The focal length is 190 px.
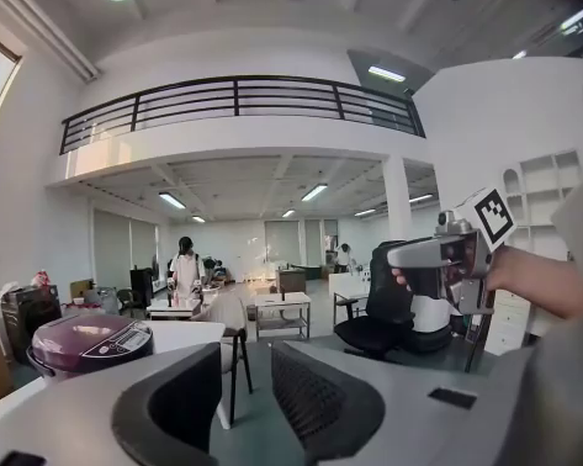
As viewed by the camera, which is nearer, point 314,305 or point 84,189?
point 84,189

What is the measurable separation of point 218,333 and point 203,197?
14.231 feet

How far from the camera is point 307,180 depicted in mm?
4140

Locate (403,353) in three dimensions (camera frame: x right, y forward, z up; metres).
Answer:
(1.279, 1.720, -1.235)

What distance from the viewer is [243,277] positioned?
16.777ft

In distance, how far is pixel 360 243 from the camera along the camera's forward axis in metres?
5.934

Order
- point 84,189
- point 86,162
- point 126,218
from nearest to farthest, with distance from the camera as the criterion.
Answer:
point 86,162, point 84,189, point 126,218

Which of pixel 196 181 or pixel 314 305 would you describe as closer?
pixel 196 181

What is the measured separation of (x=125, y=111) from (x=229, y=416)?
155.08 inches

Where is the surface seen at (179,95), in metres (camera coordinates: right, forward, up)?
(-1.495, 2.093, 2.087)

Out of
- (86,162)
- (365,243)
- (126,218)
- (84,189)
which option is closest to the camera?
(86,162)

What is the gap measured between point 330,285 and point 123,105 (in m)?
6.007

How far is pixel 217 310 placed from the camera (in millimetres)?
1320

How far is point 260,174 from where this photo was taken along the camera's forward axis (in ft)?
11.678

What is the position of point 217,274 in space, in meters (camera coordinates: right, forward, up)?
(-2.054, 4.844, -1.162)

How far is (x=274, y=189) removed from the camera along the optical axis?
13.616ft

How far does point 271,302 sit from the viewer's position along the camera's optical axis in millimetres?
2209

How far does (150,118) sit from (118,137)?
21.67 inches

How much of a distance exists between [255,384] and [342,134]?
3.013m

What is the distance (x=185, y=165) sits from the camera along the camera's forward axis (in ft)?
8.799

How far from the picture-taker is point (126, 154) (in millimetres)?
1725

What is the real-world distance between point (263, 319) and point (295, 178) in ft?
9.404

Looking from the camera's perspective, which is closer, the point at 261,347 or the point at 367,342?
the point at 367,342
